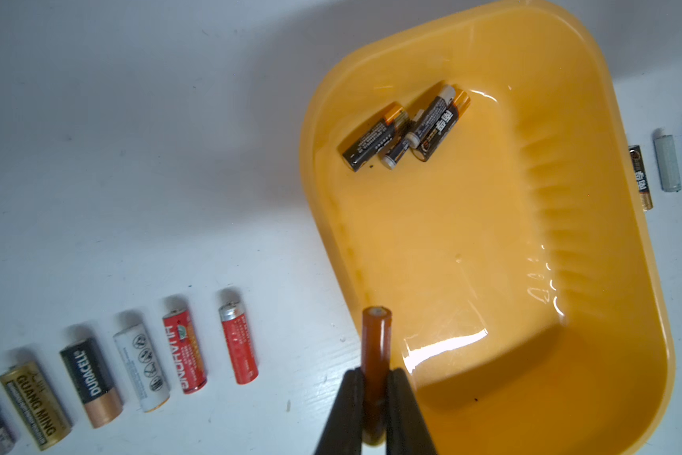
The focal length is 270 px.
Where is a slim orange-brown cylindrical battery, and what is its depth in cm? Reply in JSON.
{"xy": [376, 316], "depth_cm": 8.5}
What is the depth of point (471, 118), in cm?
19.1
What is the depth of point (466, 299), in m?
0.20
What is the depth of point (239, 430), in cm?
18.1
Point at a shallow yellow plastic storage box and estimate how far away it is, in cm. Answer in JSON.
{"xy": [495, 240], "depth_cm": 20.0}
